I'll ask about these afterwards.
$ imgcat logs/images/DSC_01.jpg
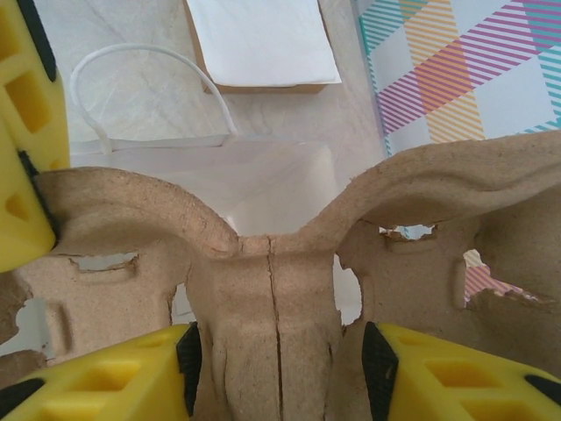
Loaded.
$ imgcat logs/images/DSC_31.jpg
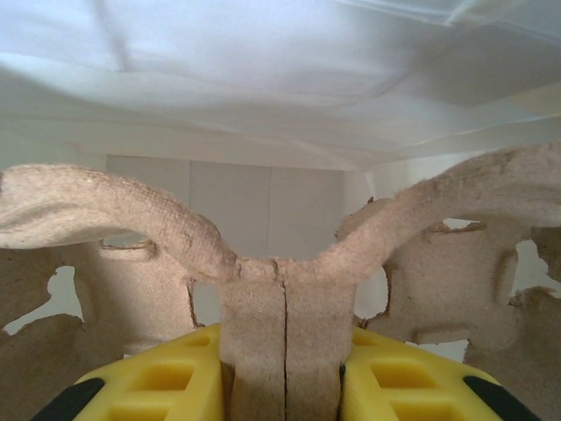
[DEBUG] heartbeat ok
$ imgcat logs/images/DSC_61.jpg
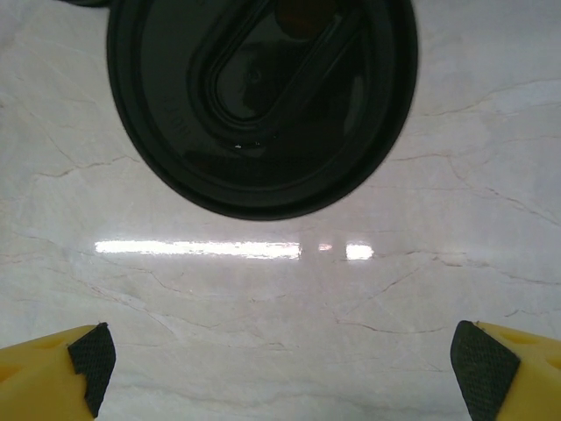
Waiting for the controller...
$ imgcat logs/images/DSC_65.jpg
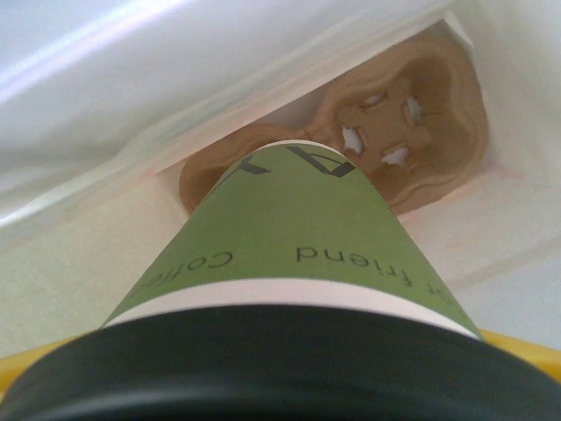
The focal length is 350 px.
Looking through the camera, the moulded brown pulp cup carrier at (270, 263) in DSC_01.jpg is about 8.0 centimeters away.
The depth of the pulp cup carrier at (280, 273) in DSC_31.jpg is 6.2 centimeters.
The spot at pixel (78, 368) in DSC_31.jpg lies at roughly 10.9 centimeters from the camera.
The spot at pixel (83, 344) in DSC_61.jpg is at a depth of 8.1 centimeters.
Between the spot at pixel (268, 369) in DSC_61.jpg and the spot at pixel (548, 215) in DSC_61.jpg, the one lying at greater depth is the spot at pixel (268, 369) in DSC_61.jpg.
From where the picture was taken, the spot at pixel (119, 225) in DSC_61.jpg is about 24.1 centimeters away.
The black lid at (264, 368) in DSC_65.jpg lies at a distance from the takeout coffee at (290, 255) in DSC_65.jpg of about 2.7 centimeters.
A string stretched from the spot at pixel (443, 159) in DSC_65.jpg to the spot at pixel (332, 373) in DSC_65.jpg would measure 24.4 centimeters.
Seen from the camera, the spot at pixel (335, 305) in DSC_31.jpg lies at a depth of 6.4 centimeters.
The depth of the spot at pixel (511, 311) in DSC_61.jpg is 24.5 centimeters.
